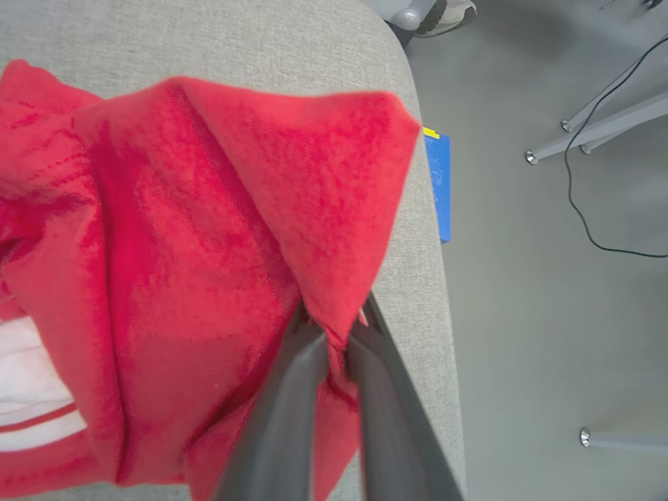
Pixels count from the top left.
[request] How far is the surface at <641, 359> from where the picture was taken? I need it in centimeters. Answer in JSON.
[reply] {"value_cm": 97.3}
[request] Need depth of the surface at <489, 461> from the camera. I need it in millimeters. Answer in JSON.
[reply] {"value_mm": 737}
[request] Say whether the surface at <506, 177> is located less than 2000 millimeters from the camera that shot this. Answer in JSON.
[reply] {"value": true}
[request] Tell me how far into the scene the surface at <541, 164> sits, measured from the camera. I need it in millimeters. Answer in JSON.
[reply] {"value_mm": 1073}
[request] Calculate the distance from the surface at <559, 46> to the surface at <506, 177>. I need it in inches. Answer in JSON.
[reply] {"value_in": 26.9}
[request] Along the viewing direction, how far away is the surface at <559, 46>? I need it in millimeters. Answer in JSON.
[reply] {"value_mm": 1233}
